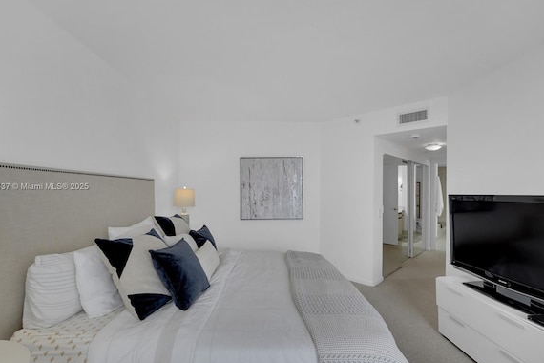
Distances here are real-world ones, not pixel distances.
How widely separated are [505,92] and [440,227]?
710 cm

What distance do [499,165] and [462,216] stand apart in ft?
1.93

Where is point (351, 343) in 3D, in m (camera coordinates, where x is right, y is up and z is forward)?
(0.39, -0.79, 1.14)

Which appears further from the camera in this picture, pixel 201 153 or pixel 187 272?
pixel 201 153

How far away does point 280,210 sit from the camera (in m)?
3.90

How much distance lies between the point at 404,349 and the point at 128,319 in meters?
2.22

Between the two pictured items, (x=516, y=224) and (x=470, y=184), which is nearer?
(x=516, y=224)

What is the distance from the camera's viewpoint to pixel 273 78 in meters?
2.44

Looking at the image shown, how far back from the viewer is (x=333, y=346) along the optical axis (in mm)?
1122

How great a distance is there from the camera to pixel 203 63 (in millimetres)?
2157

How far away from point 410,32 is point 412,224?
3930mm

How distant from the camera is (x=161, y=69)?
2.26 m

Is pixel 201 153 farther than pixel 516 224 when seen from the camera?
Yes

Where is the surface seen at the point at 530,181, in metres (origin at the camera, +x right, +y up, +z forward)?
(2.12, 0.00, 1.96)

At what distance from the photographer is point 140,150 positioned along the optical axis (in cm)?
268

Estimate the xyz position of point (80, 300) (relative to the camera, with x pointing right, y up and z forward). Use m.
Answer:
(-1.15, -0.72, 1.41)

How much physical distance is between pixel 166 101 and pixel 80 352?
267 cm

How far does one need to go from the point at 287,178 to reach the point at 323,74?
1840mm

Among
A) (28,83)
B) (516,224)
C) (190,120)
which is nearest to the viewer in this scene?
(28,83)

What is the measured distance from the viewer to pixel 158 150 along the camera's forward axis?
3.11 m

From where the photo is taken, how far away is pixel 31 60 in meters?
1.47

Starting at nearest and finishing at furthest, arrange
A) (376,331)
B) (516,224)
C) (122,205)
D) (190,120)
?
1. (376,331)
2. (516,224)
3. (122,205)
4. (190,120)

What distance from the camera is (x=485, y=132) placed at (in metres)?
2.36
